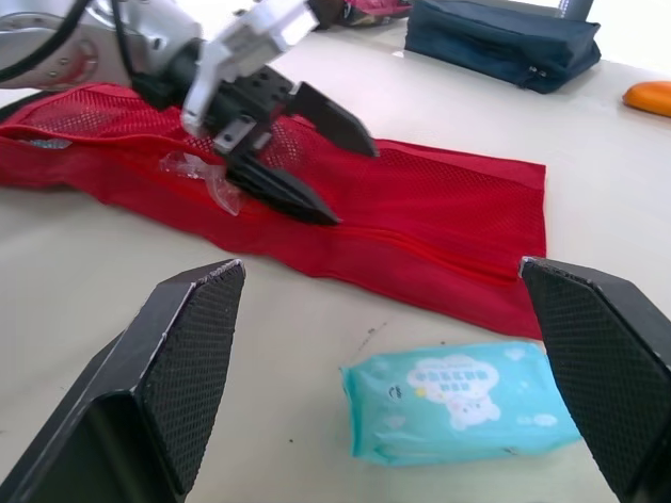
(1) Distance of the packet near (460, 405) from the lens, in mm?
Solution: Roughly 172 millimeters from the viewpoint.
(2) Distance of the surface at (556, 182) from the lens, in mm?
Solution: Roughly 343 millimeters from the viewpoint.
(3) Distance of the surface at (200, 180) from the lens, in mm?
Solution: Roughly 297 millimeters from the viewpoint.
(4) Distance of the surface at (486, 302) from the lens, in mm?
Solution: Roughly 234 millimeters from the viewpoint.
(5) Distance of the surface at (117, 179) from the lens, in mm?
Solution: Roughly 299 millimeters from the viewpoint.
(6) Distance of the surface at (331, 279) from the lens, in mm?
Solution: Roughly 251 millimeters from the viewpoint.
